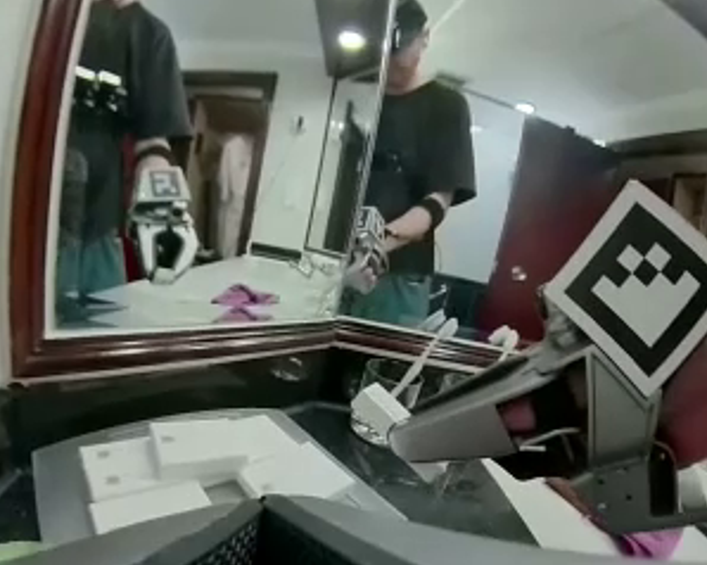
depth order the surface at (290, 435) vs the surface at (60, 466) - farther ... The surface at (290, 435).
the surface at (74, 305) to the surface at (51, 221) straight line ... 7.3 centimetres.
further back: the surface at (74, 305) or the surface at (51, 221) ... The surface at (74, 305).
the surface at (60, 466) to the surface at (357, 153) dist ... 46.5 centimetres.
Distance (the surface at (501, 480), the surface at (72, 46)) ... 63.6 centimetres.
